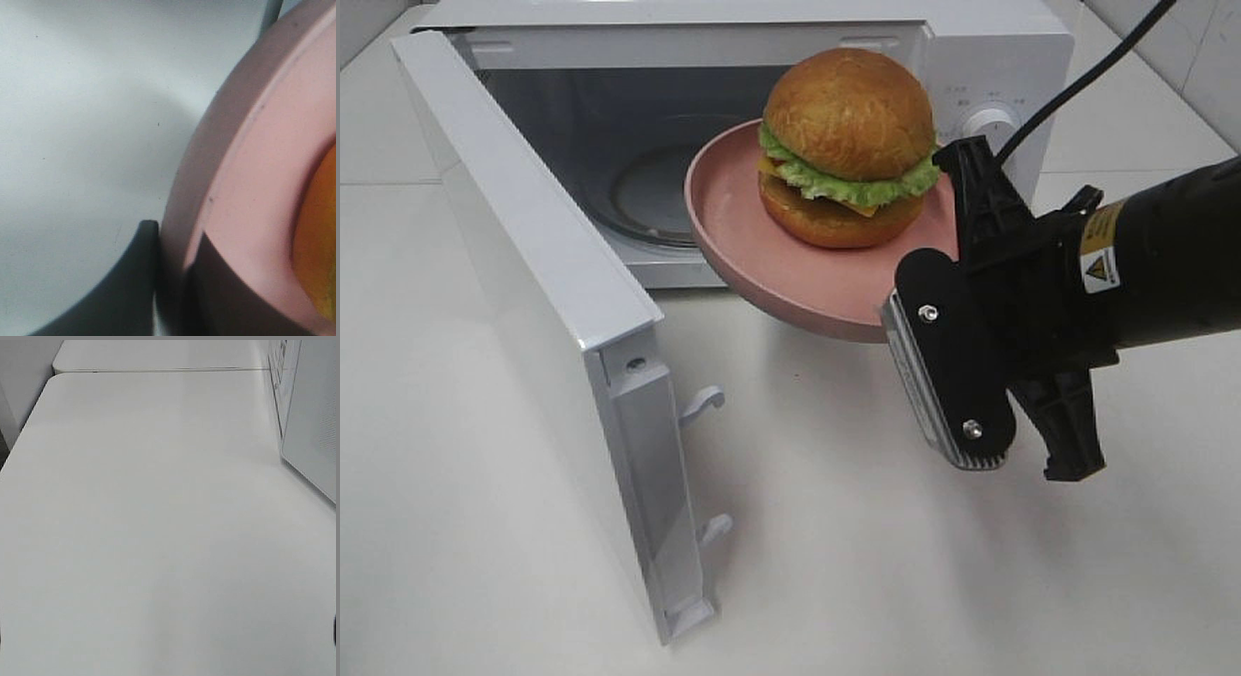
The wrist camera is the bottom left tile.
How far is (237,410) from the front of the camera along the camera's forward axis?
23.24 inches

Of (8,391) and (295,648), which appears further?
(8,391)

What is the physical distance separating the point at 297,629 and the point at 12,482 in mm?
305

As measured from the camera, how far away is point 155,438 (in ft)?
1.834

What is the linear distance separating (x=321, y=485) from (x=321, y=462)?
0.077 ft

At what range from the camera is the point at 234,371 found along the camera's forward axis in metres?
0.658

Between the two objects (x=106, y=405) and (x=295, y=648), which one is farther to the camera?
(x=106, y=405)

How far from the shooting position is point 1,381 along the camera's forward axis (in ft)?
1.788

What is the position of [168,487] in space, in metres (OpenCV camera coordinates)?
(0.000, -0.020, 0.499)

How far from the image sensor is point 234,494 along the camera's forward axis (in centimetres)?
48.6

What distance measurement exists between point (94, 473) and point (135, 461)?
4.4 cm

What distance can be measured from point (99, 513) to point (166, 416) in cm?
16.7

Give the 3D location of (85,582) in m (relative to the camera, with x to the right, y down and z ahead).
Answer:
(-0.067, 0.060, 0.418)

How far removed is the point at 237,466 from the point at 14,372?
26.8cm

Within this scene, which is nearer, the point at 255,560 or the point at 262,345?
the point at 255,560

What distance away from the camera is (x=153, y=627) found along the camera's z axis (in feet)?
1.257

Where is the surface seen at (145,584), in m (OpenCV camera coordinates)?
(-0.018, 0.061, 0.413)

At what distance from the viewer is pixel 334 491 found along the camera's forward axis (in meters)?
0.473

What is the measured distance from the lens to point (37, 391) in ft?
2.123

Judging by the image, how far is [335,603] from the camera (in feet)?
1.280

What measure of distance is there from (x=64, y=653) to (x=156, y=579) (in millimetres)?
91
